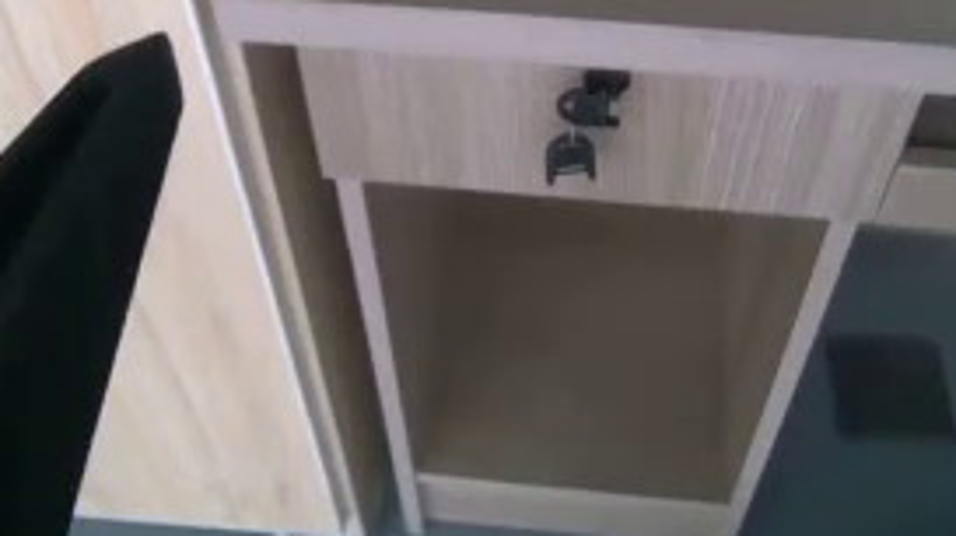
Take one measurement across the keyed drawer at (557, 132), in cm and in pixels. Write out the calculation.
Actual size ≈ 29.2 cm
Endpoints: (312, 116), (896, 155)
Size in the image = √((896 - 312)² + (155 - 116)²) = 585 px
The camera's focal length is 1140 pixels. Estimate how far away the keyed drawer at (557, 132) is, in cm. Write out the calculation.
Distance = focal length × actual size / size in the image = 1140 × 29.2 / 585 = 56.9 cm
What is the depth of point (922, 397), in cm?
115.3
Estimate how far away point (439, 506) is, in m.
1.050
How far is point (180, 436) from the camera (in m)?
0.874
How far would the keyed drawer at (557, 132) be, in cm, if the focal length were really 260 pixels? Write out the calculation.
Distance = focal length × actual size / size in the image = 260 × 29.2 / 585 = 13.0 cm
